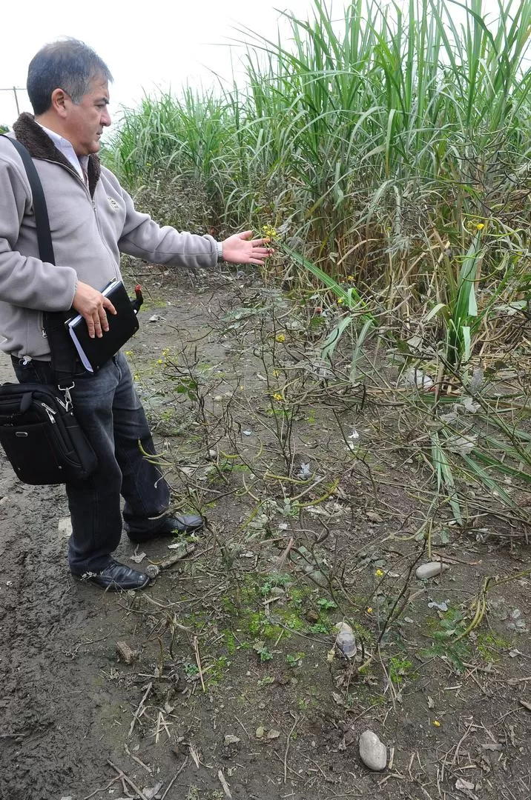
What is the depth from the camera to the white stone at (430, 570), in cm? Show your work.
Edges: (416, 576), (448, 565)
Actual size across the line of sight ≈ 11.7 cm
Size in pixels = √((448 − 416)² + (576 − 565)²) = 34 px
Focal length ≈ 600 px
Depth = focal length × actual size / size in pixels = 600 × 11.7 / 34 = 206.5 cm
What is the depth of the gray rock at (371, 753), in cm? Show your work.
Edges: (371, 731), (374, 771)
Actual size across the line of sight ≈ 10.7 cm
Size in pixels = √((374 − 371)² + (771 − 731)²) = 40 px
Depth = focal length × actual size / size in pixels = 600 × 10.7 / 40 = 160.5 cm
